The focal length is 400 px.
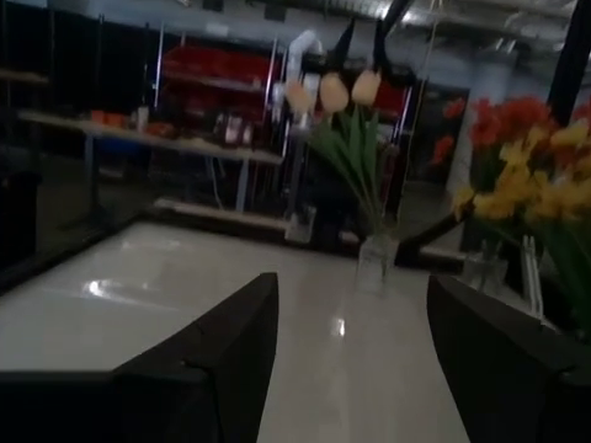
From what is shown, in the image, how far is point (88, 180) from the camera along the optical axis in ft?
10.782

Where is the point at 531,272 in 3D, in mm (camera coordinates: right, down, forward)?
(422, 91, 682)

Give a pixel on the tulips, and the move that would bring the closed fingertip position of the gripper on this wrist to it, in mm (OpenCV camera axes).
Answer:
[331,91], offset (36, -209, 472)

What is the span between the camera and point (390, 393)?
388 mm

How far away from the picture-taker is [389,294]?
61.7cm

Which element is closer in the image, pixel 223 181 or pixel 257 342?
pixel 257 342

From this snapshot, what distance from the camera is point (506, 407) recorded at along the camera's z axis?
0.067 m

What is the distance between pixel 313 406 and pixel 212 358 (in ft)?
1.081

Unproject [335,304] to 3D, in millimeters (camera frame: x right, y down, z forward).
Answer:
(57, 116, 556)

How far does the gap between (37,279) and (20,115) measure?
3.406 m

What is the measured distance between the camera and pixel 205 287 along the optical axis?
1.789ft

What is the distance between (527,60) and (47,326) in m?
4.825

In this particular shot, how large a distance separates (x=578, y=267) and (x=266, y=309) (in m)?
0.334

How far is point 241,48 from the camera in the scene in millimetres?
3725

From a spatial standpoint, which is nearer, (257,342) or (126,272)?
(257,342)

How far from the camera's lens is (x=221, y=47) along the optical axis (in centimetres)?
367.8

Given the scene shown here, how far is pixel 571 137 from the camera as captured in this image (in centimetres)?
31.9

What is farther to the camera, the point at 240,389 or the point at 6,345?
the point at 6,345

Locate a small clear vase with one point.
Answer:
(374, 266)
